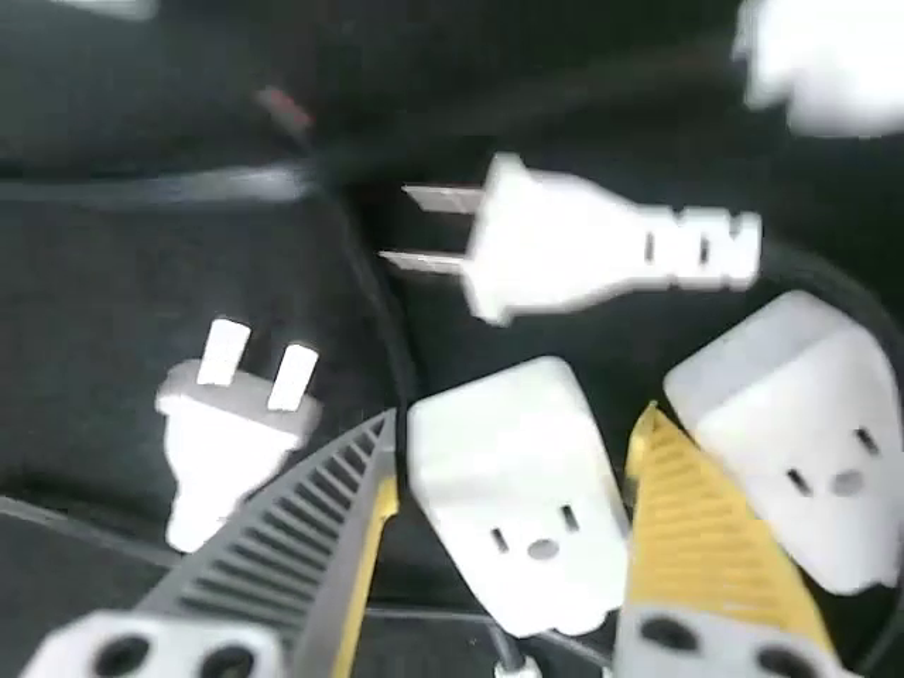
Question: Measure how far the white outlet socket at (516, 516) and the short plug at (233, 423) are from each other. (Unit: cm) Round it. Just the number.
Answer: 5

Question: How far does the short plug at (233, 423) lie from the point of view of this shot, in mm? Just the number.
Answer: 110

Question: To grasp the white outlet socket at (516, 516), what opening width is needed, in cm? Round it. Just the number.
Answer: 3

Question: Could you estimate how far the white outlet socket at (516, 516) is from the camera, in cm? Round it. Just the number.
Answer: 11

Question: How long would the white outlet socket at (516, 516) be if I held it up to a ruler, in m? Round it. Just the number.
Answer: 0.05

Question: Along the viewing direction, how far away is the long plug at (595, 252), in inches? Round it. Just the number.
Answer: 4

